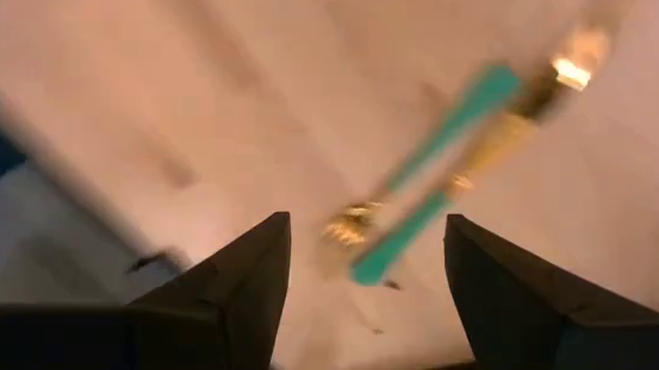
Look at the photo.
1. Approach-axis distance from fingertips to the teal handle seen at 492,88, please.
Approximately 4.3 inches
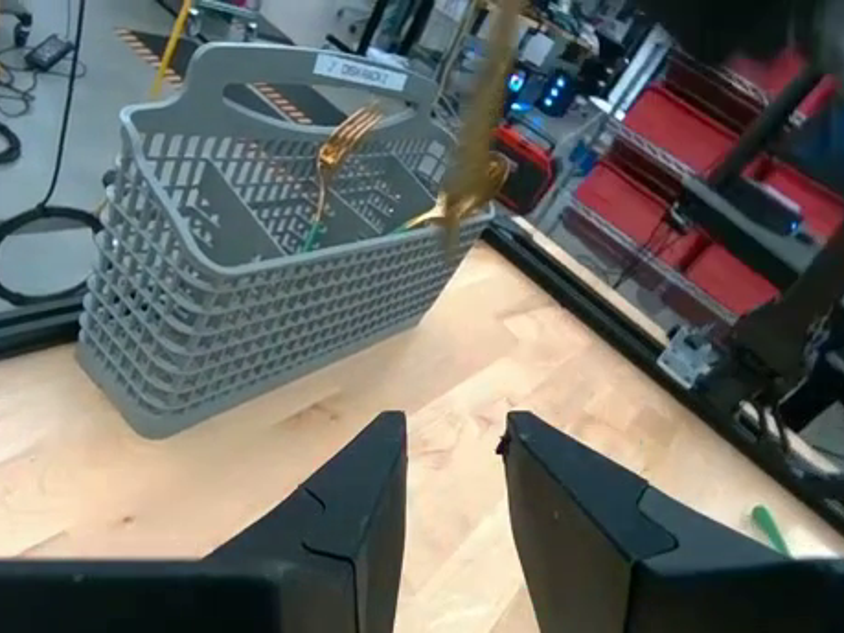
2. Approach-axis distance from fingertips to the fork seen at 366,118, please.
Approximately 14.1 inches
